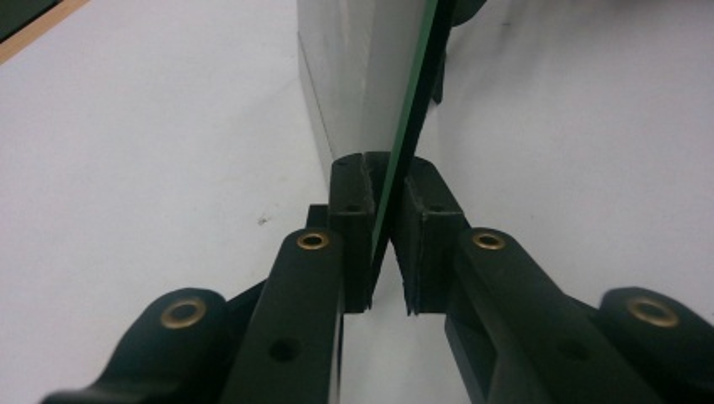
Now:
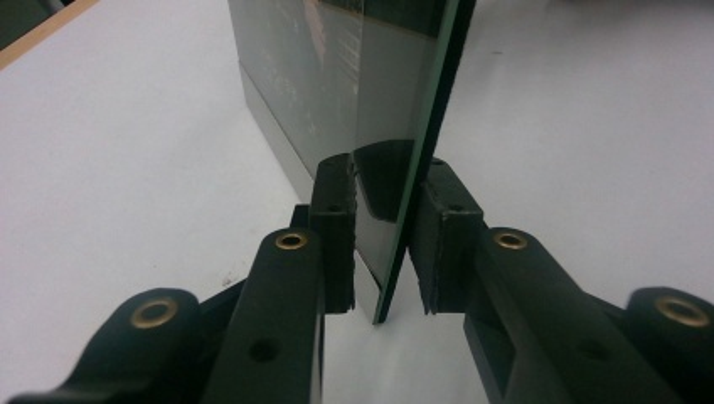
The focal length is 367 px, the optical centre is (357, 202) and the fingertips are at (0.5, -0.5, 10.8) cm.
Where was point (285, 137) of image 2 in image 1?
[319, 113]
